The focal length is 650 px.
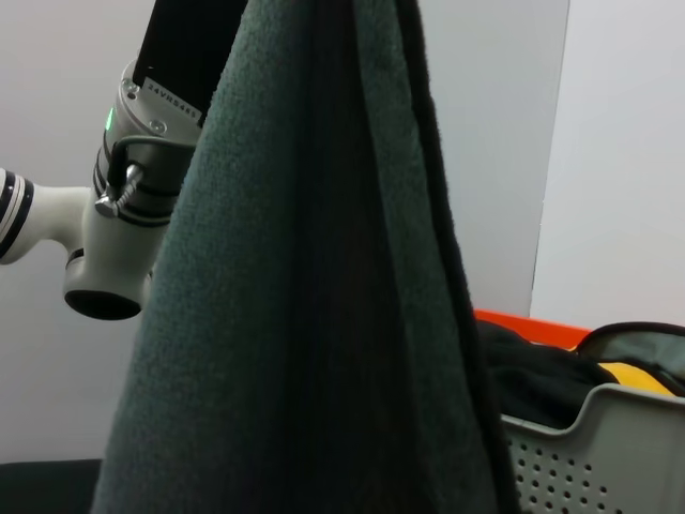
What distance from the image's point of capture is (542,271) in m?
0.795

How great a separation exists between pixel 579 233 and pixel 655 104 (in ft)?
0.525

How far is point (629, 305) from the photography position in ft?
2.194

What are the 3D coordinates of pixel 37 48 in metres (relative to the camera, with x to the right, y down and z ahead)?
(-0.306, -0.206, 0.642)

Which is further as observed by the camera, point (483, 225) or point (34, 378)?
point (483, 225)

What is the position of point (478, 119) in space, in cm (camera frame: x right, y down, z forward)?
(15.2, -16.4, 76.3)

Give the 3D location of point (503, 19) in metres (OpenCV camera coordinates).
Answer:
(0.179, -0.278, 0.759)

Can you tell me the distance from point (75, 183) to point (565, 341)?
524 mm

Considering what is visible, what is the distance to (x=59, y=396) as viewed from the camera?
0.671 m

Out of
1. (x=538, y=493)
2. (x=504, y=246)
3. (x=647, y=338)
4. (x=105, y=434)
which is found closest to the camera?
(x=538, y=493)

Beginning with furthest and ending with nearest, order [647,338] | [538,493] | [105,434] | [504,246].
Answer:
[504,246]
[105,434]
[647,338]
[538,493]

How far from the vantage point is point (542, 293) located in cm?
79.3

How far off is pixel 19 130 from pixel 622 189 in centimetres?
61.6

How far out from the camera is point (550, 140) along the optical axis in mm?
792

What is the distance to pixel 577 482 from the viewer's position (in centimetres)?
39.3

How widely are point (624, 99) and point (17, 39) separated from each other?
61.8 cm

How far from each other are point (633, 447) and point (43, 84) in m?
0.606

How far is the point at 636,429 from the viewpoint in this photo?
1.217ft

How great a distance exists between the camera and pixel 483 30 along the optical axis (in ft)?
2.473

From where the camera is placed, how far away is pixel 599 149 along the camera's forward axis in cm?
72.1

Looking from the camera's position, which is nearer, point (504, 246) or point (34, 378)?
point (34, 378)

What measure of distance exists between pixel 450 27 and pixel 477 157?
151 mm

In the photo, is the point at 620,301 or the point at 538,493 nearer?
the point at 538,493
